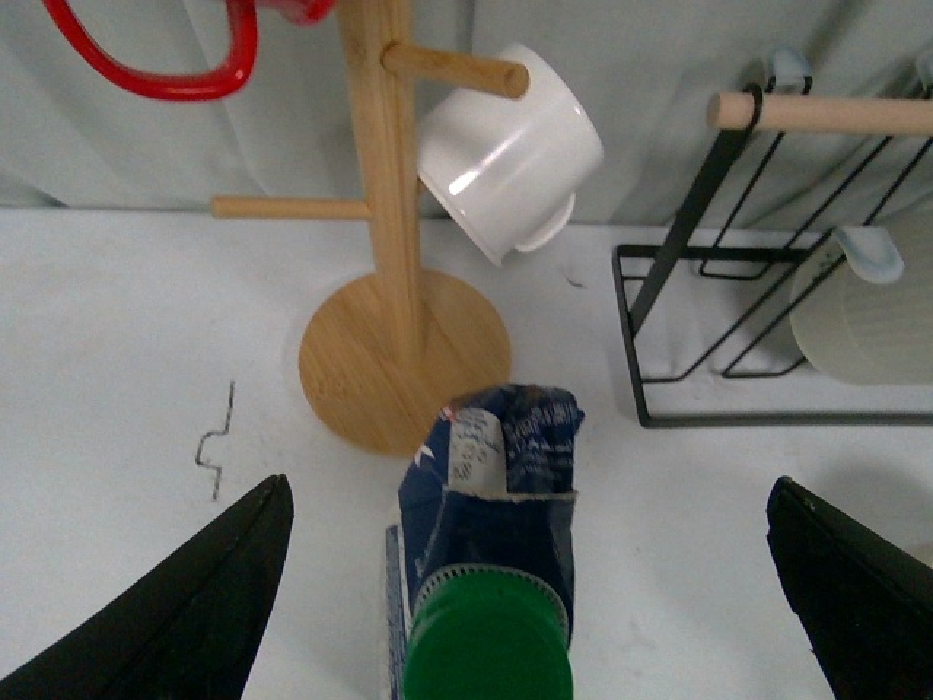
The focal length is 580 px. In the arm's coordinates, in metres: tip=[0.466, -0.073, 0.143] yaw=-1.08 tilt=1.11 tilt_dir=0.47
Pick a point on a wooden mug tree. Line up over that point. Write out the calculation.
Wooden mug tree: pixel (395, 292)
Going straight down, the gripper lands at: (509, 500)
Gap right in the picture ≈ -0.034 m
Gap up in the picture ≈ 0.137 m
Picture right, in the arm's axes = (cos(yaw), sin(yaw)) = (cos(-1.08), sin(-1.08)) = (0.471, -0.882)
Picture up, in the arm's axes = (-sin(yaw), cos(yaw)) = (0.882, 0.471)
Move = gap right × picture right + gap up × picture up = -0.034 × (0.471, -0.882) + 0.137 × (0.882, 0.471) = (0.105, 0.095) m
Target = tip + move = (0.466, -0.073) + (0.105, 0.095) = (0.571, 0.022) m
Length of the move = √(0.105² + 0.095²) = 0.142 m
Lined up already (within 0.02 m)? 0.142 ≥ 0.02, so no
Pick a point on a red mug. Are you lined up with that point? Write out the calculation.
Red mug: pixel (162, 60)
Going straight down, the gripper lands at: (509, 500)
Gap right in the picture ≈ -0.154 m
Gap up in the picture ≈ 0.234 m
Picture right, in the arm's axes = (cos(yaw), sin(yaw)) = (cos(-1.08), sin(-1.08)) = (0.471, -0.882)
Picture up, in the arm's axes = (-sin(yaw), cos(yaw)) = (0.882, 0.471)
Move = gap right × picture right + gap up × picture up = -0.154 × (0.471, -0.882) + 0.234 × (0.882, 0.471) = (0.134, 0.246) m
Target = tip + move = (0.466, -0.073) + (0.134, 0.246) = (0.600, 0.173) m
Length of the move = √(0.134² + 0.246²) = 0.280 m
Lined up (within 0.02 m)? 0.280 ≥ 0.02, so no
